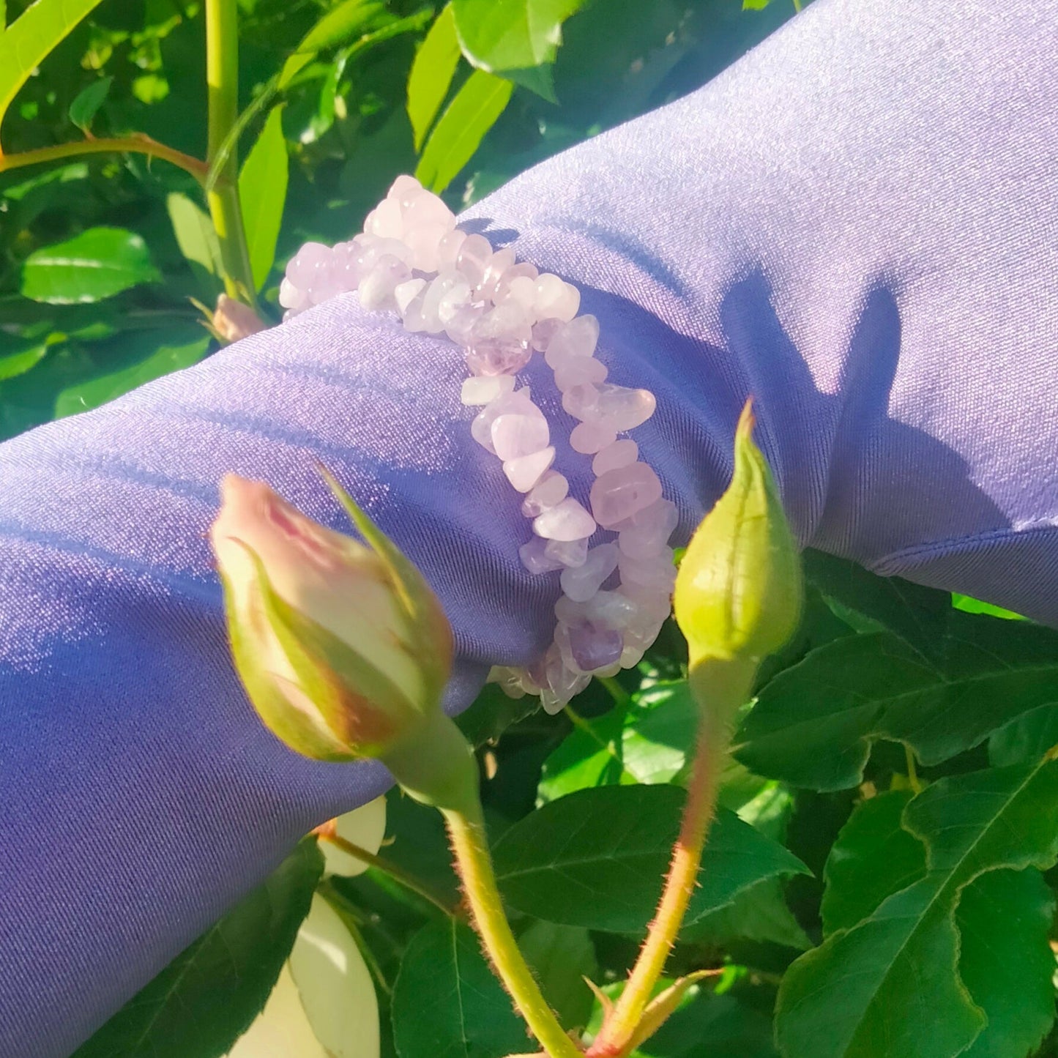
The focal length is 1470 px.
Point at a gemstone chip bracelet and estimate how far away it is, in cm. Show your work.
Pixel: (516, 425)
Edges: (389, 188), (648, 646)
Span in pixels = √((648 - 389)² + (646 - 188)²) = 526 px
Physical span ≈ 6.4 cm
Distance from the camera = focal length · physical span / span in pixels = 1470 · 6.4 / 526 = 17.9 cm
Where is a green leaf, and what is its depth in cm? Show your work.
Pixel: (623, 858)
Edges: (496, 862), (794, 856)
Span in pixels = √((794 - 496)² + (862 - 856)²) = 298 px
Physical span ≈ 3.9 cm
Distance from the camera = focal length · physical span / span in pixels = 1470 · 3.9 / 298 = 19.2 cm
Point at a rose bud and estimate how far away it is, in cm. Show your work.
Pixel: (334, 635)
Edges: (226, 476), (439, 794)
Span in pixels = √((439 - 226)² + (794 - 476)²) = 383 px
Physical span ≈ 3.4 cm
Distance from the camera = focal length · physical span / span in pixels = 1470 · 3.4 / 383 = 13.0 cm
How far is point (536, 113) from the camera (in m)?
0.280
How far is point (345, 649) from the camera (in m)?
0.130
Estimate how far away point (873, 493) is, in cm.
18.7
